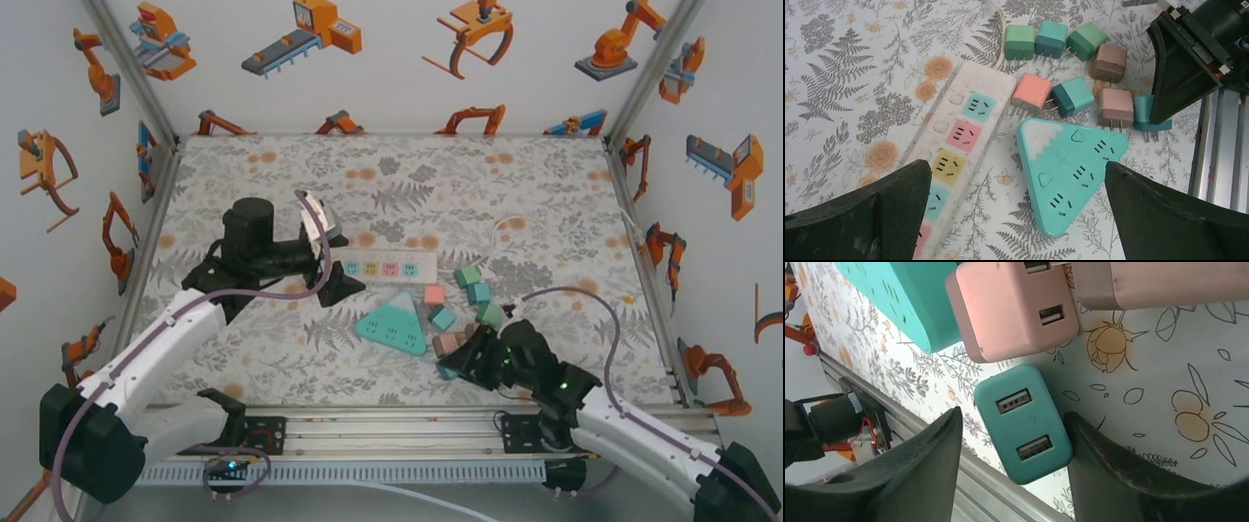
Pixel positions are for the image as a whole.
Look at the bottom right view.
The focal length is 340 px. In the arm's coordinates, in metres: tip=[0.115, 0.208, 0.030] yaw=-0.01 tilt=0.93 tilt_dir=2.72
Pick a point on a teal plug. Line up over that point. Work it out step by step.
Teal plug: at (1024, 424)
Where the gripper would land: (1047, 401)
Error right in the picture ≈ 0.017 m (as if seen from straight overhead; perspective puts the point's pixel left of the landing spot)
Error up in the picture ≈ 0.011 m (as if seen from straight overhead; perspective puts the point's pixel below the landing spot)
Picture right, in the arm's axes = (cos(yaw), sin(yaw)) = (cos(-0.01), sin(-0.01)) = (1.000, -0.010)
Picture up, in the arm's axes = (-sin(yaw), cos(yaw)) = (0.010, 1.000)
Move = error right × picture right + error up × picture up = 0.017 × (1.000, -0.010) + 0.011 × (0.010, 1.000) = (0.017, 0.011) m
Target = tip + move = (0.115, 0.208) + (0.017, 0.011) = (0.132, 0.219) m
Distance to move = √(0.017² + 0.011²) = 0.02025 m
Lined up before the move (within 0.02 m)? 0.02025 ≥ 0.02, so no
